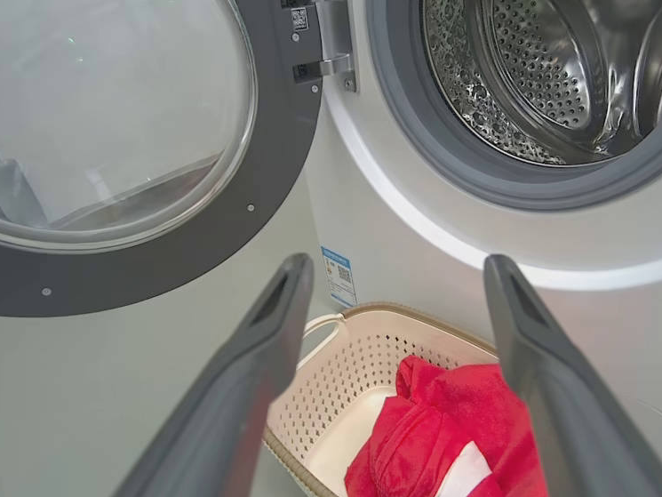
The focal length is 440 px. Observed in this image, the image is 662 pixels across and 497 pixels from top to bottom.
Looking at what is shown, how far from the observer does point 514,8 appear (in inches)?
25.02

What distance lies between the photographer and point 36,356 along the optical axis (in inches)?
28.32

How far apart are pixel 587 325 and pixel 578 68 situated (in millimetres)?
411

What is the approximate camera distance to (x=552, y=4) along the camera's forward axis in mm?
588

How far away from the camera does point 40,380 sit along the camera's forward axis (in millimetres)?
679

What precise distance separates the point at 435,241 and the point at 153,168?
276mm

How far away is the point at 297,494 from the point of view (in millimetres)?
483

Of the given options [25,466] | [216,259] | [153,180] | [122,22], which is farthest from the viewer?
[25,466]

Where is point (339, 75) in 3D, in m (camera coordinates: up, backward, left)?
(0.183, -0.464, -0.010)

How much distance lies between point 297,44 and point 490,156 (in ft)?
0.70

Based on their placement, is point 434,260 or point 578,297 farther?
point 434,260

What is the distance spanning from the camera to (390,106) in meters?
0.44

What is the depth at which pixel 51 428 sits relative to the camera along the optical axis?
1.980ft

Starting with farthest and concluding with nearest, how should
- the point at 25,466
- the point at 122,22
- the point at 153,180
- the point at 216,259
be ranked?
the point at 25,466 > the point at 216,259 > the point at 153,180 > the point at 122,22

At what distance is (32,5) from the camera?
0.965 feet

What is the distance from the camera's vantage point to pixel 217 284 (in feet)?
2.70

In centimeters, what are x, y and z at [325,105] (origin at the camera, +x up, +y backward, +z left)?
(15.9, -48.8, 0.5)

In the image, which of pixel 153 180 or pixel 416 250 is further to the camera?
pixel 416 250

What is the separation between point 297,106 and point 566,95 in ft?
1.43

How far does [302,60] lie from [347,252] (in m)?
0.25

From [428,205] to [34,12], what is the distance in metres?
0.35

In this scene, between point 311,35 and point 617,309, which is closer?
point 617,309

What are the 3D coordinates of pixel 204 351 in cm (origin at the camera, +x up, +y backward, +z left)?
(-15.5, -68.5, 19.0)
